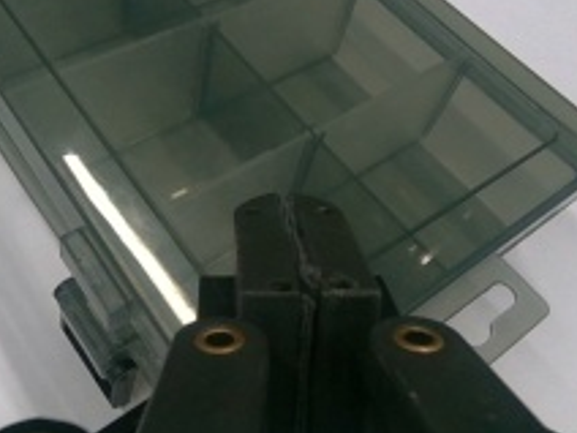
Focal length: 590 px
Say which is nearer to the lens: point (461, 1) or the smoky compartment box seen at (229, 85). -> The smoky compartment box seen at (229, 85).
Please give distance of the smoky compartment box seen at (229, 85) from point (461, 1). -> 147 mm.
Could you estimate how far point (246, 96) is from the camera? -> 170 mm.
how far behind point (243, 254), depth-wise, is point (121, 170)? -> 46 mm.
